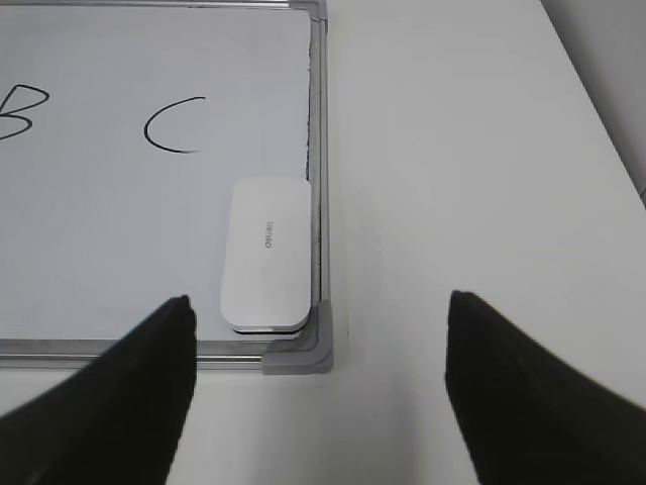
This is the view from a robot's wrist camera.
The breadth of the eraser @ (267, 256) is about 6.1cm.
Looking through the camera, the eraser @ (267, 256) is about 35.5cm away.
